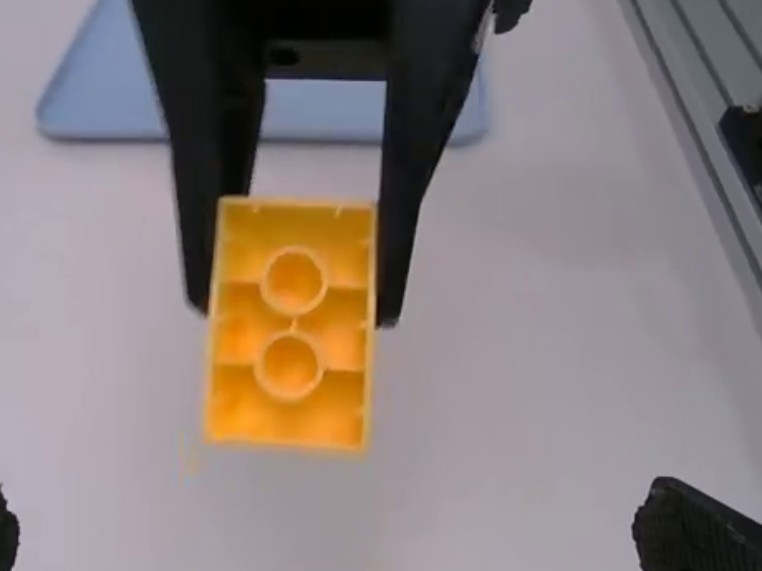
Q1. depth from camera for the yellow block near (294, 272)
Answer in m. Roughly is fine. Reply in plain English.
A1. The photo places the yellow block near (294, 272) at a depth of 0.13 metres.

